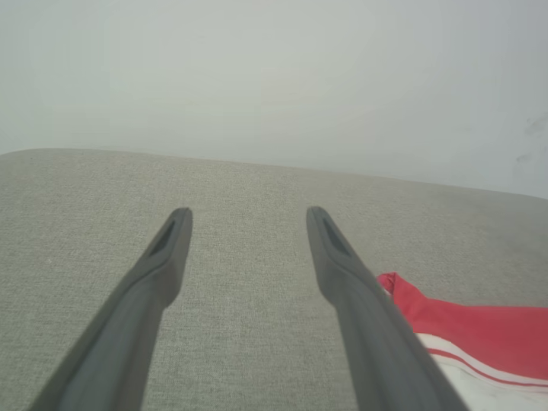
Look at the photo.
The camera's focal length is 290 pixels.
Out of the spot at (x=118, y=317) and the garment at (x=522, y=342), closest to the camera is the spot at (x=118, y=317).
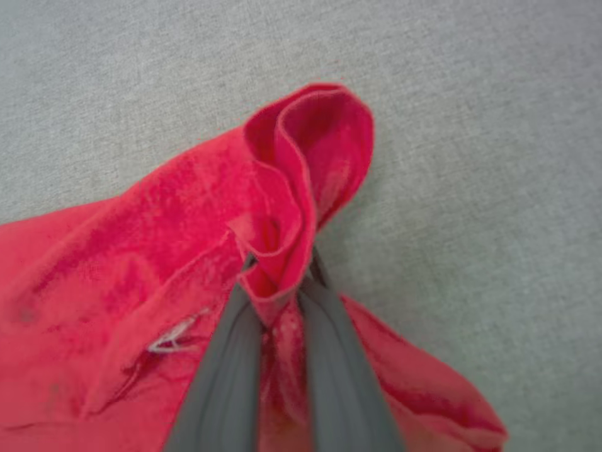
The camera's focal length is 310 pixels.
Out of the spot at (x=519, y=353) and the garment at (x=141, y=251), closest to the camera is the spot at (x=519, y=353).
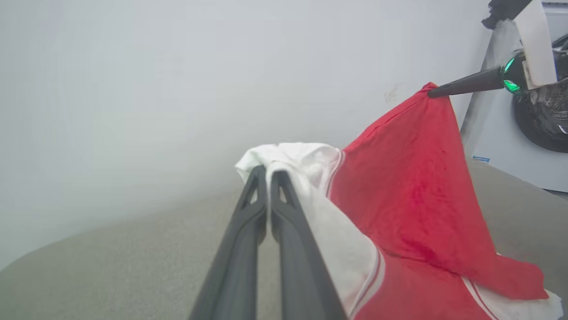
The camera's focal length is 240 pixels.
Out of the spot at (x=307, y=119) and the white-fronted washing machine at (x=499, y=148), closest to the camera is the spot at (x=307, y=119).
